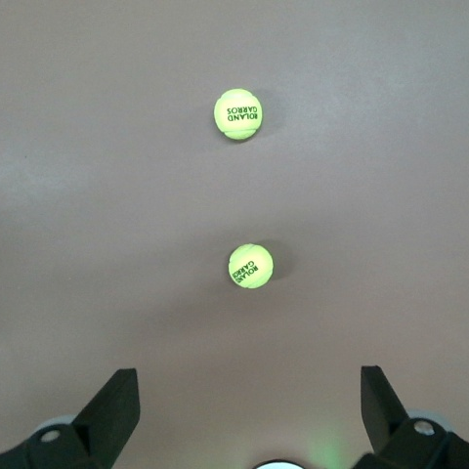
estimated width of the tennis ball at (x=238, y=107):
6.5 centimeters.
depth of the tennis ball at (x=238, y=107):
51.0 centimeters.
